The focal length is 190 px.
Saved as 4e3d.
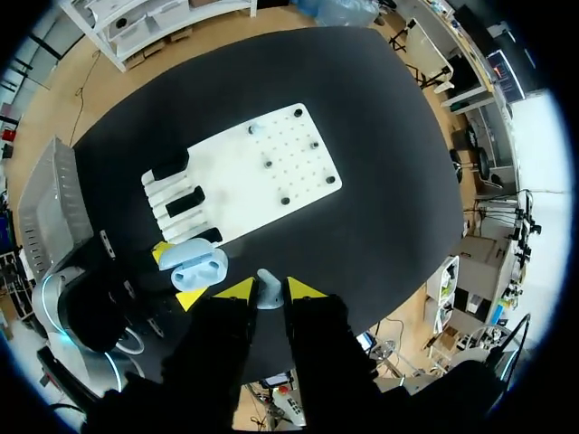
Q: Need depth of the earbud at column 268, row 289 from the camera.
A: Depth: 3.9 in.
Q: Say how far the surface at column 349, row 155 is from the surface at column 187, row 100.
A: Estimated: 11.7 in.
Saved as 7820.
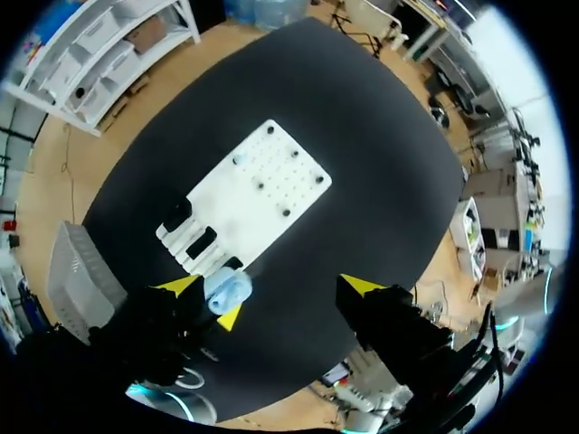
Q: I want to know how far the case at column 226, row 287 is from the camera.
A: 6.6 in from the camera.
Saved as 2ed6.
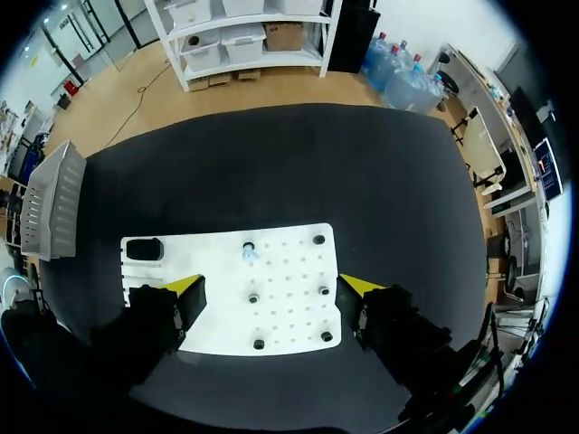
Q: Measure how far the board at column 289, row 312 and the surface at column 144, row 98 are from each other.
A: It's about 82.4 in.
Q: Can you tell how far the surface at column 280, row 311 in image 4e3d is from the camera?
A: 12.0 in.
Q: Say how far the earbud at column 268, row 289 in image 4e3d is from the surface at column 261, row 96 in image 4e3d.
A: Around 11.8 in.
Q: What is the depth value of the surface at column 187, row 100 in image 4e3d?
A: Roughly 10.4 in from the viewpoint.
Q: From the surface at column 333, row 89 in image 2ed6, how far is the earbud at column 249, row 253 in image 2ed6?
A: They're about 59.9 in apart.
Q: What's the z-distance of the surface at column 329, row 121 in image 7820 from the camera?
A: Approximately 13.2 in.
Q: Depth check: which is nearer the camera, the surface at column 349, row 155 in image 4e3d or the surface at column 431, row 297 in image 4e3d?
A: The surface at column 349, row 155 in image 4e3d sits closer.
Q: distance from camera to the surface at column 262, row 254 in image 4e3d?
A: Estimated at 11.6 in.
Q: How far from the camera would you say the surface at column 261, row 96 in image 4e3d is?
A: Somewhere near 11.1 in.
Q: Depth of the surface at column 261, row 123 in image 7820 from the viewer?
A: Around 12.8 in.
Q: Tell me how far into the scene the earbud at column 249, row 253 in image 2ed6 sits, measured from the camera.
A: About 8.1 in from the camera.
